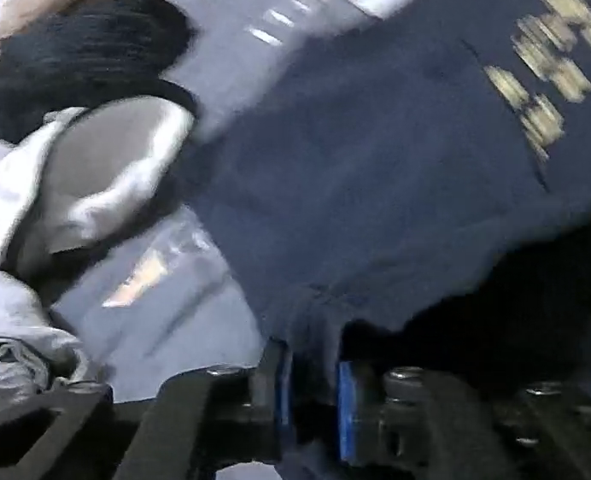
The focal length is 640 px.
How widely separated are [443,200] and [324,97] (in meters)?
0.135

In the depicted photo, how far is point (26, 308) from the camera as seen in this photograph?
0.353 metres

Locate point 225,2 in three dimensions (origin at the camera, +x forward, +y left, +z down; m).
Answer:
(0.831, 0.097, -0.323)

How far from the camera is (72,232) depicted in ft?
1.388

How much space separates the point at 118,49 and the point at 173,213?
0.369m

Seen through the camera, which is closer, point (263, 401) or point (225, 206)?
point (263, 401)

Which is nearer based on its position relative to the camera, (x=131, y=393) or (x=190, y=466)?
(x=190, y=466)

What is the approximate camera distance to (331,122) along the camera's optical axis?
1.125 feet

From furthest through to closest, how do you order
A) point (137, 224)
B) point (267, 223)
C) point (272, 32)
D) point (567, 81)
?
point (272, 32), point (137, 224), point (267, 223), point (567, 81)

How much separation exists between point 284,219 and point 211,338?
0.066 m

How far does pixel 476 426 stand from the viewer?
8.6cm

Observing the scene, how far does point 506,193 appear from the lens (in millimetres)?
238

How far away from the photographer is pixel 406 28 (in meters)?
0.392

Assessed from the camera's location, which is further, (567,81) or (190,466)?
(567,81)

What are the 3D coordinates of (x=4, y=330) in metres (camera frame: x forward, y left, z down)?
(0.305, 0.150, 0.048)

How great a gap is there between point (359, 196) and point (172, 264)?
13.1 centimetres

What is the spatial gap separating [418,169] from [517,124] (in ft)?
0.159

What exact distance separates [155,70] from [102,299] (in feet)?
1.335

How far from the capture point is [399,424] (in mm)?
99

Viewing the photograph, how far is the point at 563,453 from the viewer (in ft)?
0.250

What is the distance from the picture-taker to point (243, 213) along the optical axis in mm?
324

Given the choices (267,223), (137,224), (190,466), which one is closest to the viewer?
(190,466)

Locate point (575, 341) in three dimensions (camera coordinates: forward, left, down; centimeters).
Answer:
(17.5, -8.2, 3.1)
